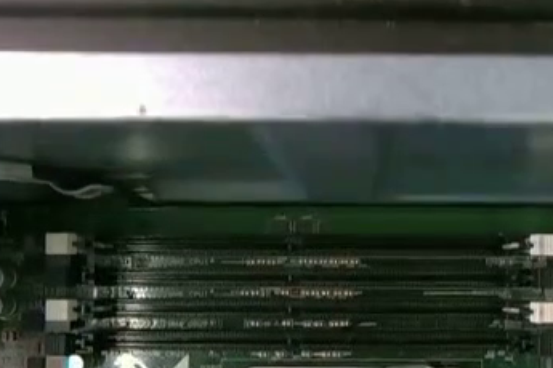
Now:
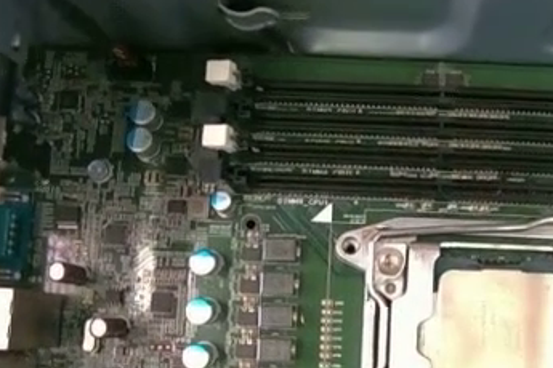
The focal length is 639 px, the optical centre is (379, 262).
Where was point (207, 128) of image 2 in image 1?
[49, 304]
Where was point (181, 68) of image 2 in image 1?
[33, 222]
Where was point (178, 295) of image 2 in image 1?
out of view
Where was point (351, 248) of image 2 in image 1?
out of view
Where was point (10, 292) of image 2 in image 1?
out of view
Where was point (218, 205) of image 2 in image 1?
out of view
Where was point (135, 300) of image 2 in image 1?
out of view
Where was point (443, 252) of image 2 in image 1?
out of view
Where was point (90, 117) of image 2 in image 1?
out of view
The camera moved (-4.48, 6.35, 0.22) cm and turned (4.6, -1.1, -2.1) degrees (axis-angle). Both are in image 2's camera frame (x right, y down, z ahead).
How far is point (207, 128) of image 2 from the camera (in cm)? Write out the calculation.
In image 1: (49, 304)
Lens distortion: small
Without the rotation = (49, 304) rotated by (-4.6, 1.1, 2.1) degrees = (60, 343)
Disparity in y = 343 − 128 = 215 px
Pixels from centre = 343 − 262 = 81 px
Depth = (focal length × move down − pixels from centre × move ahead) / disparity = (639 × 6.35 − 81 × 0.22) / 215 = (4057.65 − 17.82) / 215 = 4039.83 / 215 = 18.8 cm
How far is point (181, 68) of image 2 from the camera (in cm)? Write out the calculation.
In image 1: (33, 222)
Lens distortion: small
Without the rotation = (33, 222) rotated by (-4.6, 1.1, 2.1) degrees = (50, 261)
Disparity in y = 261 − 68 = 193 px
Pixels from centre = 261 − 262 = -1 px
Depth = (focal length × move down − pixels from centre × move ahead) / disparity = (639 × 6.35 − (-1) × 0.22) / 193 = (4057.65 − (-0.22)) / 193 = 4057.87 / 193 = 21.0 cm
